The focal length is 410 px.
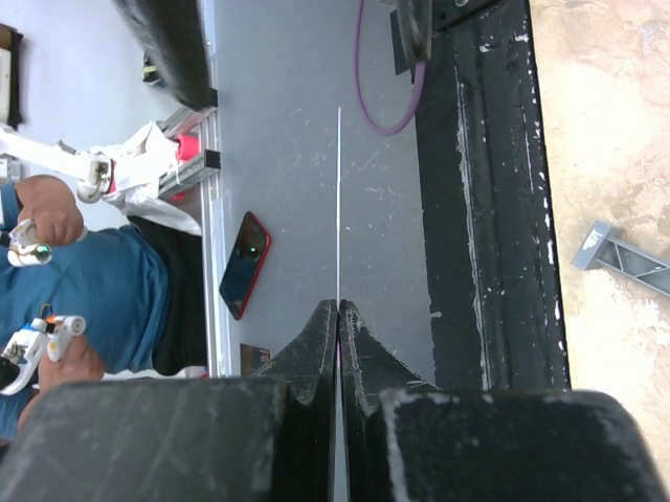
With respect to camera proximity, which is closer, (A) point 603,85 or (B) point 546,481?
(B) point 546,481

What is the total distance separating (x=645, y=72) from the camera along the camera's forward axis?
10.25 inches

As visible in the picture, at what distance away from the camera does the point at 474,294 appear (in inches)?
13.50

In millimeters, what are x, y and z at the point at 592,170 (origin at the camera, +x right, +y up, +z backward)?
(173, 60, -283)

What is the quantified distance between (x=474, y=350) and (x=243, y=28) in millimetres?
579

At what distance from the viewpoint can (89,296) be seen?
33.66 inches

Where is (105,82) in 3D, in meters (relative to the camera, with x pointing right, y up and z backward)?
(-1.217, 0.897, -2.080)

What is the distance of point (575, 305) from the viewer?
292 mm

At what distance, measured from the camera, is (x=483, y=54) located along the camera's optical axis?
0.34 meters

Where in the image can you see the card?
[338, 209]

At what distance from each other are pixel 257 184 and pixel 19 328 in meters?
0.60

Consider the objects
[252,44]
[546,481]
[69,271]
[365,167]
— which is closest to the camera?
[546,481]

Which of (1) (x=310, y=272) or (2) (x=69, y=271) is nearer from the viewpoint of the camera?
(1) (x=310, y=272)

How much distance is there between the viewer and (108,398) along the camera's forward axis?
33 millimetres

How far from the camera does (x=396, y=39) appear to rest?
0.40m

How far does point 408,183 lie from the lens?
0.39 m

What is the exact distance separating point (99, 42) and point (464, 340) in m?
2.50

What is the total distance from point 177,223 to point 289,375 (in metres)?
0.93
